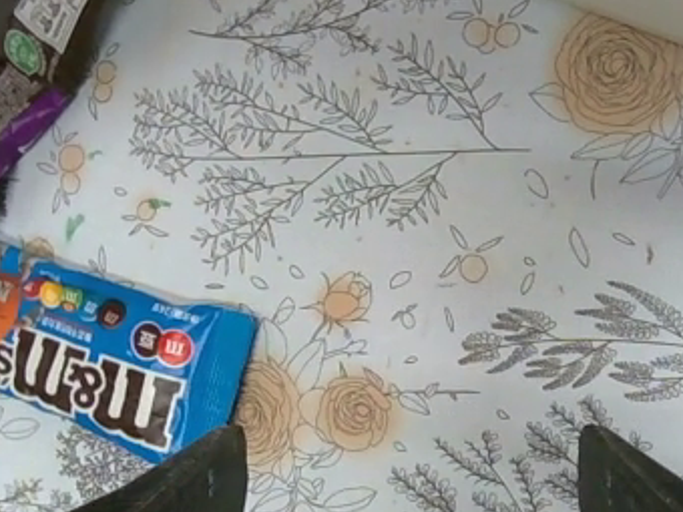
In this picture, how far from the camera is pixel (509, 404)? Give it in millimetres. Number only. 248
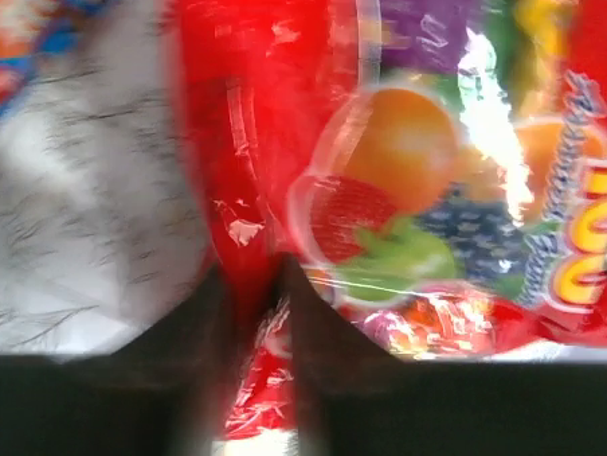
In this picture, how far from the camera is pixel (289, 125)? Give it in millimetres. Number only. 120
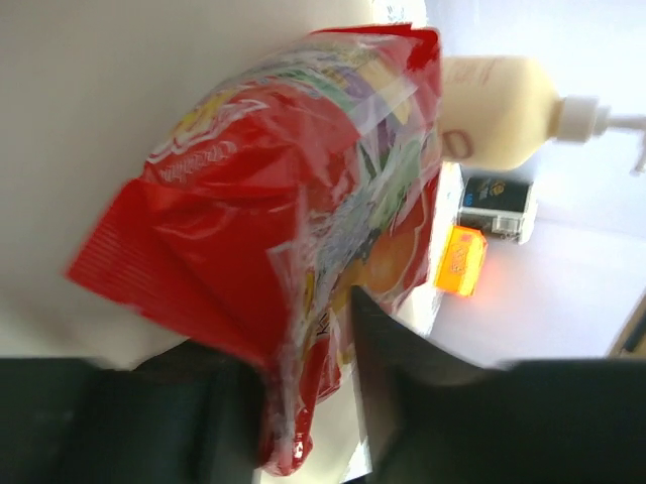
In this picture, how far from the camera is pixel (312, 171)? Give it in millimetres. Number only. 97
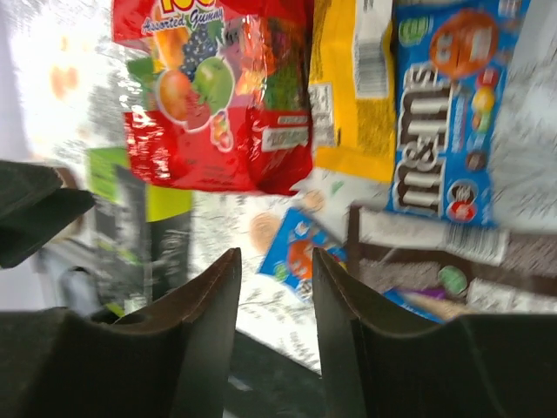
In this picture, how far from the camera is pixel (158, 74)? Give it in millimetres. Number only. 246
